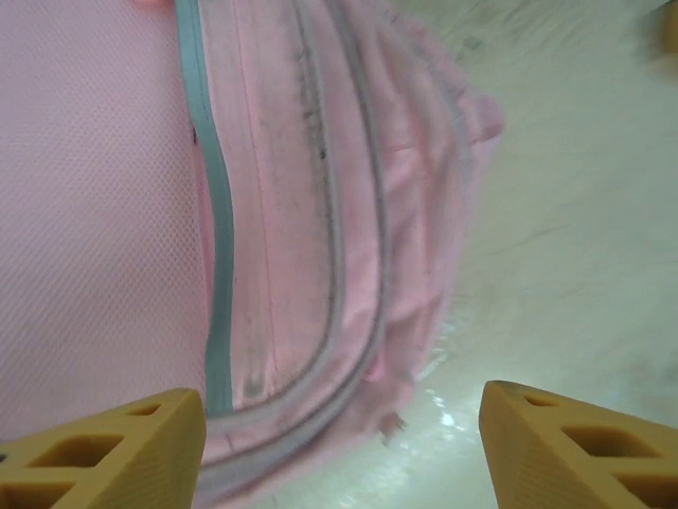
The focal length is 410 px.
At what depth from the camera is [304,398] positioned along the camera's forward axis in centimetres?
17.1

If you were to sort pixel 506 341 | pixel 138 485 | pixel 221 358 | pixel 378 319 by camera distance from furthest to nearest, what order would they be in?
1. pixel 506 341
2. pixel 378 319
3. pixel 221 358
4. pixel 138 485

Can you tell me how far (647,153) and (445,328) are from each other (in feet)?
0.680

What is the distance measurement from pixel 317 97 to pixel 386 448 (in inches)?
7.84

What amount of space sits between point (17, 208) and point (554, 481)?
0.605 feet

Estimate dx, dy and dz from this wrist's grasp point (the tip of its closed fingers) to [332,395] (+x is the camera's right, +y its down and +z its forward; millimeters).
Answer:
(-2, 28, 86)

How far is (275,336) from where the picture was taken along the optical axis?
165mm

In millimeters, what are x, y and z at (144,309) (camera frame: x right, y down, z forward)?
(-72, 22, 155)

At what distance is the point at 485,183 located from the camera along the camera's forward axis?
0.278 meters

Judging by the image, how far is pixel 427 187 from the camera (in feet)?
0.678

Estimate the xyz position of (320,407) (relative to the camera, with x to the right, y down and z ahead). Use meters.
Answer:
(-0.006, 0.067, 0.177)

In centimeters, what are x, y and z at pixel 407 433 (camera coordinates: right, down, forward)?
(4.4, 10.9, 24.8)

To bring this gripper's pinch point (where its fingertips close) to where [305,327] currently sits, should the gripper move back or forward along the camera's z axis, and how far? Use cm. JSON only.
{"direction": "forward", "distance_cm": 7.7}

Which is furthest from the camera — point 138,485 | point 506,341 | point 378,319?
point 506,341

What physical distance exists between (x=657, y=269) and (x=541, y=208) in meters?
0.098

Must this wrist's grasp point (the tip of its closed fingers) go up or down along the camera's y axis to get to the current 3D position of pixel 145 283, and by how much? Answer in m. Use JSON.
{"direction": "up", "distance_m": 0.022}

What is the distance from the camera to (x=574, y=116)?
29.6cm

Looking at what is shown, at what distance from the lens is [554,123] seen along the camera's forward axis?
0.293 meters

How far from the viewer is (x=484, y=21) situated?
29.4 centimetres

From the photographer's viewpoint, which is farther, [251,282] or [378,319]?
[378,319]

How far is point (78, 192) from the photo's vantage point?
15.6 cm

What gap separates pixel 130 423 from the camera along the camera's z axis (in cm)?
7.5

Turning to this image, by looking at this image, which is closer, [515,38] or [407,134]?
[407,134]

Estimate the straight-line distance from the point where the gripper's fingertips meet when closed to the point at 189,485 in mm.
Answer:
36

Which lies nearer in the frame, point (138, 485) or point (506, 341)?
point (138, 485)

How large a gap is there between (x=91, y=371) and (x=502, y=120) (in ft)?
0.920
